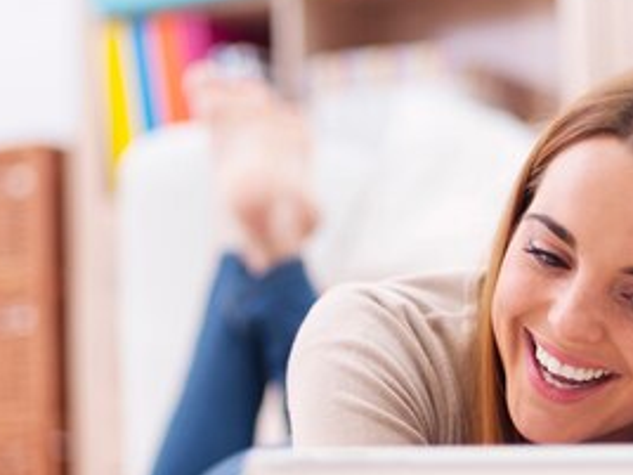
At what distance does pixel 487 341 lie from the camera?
1.18 m

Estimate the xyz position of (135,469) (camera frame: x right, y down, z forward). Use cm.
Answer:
(-28, 36, 274)

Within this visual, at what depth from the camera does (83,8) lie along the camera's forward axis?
339cm

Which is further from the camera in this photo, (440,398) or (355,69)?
(355,69)

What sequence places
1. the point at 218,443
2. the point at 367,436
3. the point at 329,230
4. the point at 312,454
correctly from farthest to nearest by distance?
the point at 329,230
the point at 218,443
the point at 367,436
the point at 312,454

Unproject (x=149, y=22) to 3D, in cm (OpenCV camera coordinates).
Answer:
(-31, -41, 335)

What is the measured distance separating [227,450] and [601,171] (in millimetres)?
828

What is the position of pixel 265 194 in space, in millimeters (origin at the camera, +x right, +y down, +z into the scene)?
(-52, -43, 1807)

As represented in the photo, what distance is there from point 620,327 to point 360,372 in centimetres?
17

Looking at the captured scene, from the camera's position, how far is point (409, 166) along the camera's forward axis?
253 cm

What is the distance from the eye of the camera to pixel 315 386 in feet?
3.61

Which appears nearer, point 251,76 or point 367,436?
point 367,436

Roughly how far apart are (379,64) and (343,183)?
535 mm

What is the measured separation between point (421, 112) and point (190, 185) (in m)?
0.37

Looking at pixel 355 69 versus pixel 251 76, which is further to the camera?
pixel 355 69

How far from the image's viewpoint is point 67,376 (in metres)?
3.34

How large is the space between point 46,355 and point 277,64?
696 millimetres

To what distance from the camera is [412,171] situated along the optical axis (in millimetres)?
2524

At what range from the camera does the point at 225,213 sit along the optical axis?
1.90 metres

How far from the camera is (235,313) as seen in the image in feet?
5.89

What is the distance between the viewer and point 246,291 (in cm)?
179

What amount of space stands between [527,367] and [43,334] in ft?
7.51

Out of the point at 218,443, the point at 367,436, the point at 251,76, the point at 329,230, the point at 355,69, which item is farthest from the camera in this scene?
the point at 355,69
